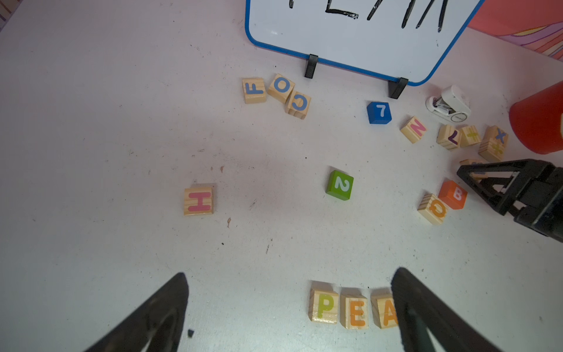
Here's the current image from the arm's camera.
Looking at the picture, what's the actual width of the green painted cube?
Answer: approx. 3.2 cm
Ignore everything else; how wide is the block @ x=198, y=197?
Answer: approx. 3.1 cm
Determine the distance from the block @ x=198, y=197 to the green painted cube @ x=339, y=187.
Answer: approx. 17.6 cm
